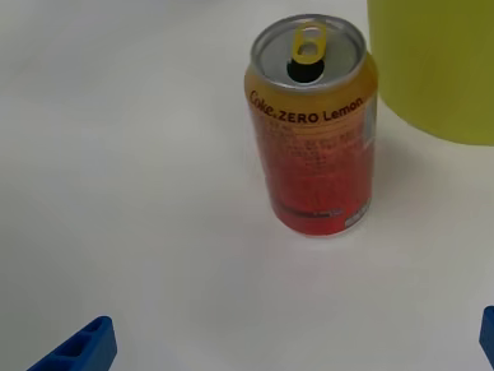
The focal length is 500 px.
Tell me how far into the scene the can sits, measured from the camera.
about 227 mm

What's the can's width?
about 60 mm

